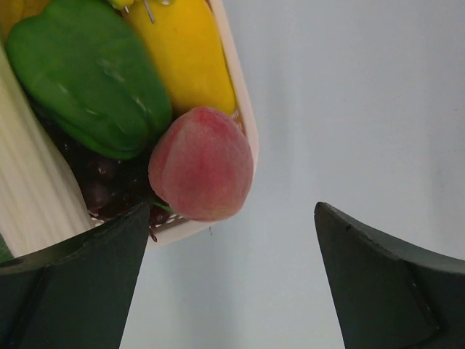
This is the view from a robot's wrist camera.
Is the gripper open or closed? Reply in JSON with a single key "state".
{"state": "open"}

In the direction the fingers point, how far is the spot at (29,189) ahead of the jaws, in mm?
13

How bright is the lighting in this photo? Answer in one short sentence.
The lighting is rather dim.

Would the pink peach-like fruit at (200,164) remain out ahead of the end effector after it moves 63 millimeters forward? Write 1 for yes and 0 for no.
0

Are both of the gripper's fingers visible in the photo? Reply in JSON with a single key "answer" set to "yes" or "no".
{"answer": "yes"}

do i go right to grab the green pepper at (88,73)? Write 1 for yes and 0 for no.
0

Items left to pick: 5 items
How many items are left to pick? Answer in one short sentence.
There are 5 items left to pick.

